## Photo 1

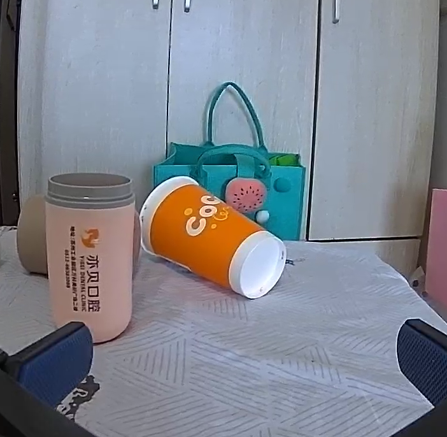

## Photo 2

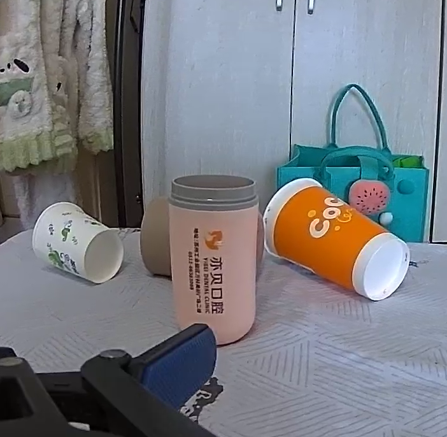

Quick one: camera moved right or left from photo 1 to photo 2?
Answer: left
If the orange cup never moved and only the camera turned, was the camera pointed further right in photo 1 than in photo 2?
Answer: yes
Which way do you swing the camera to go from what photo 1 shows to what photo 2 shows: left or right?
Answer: left
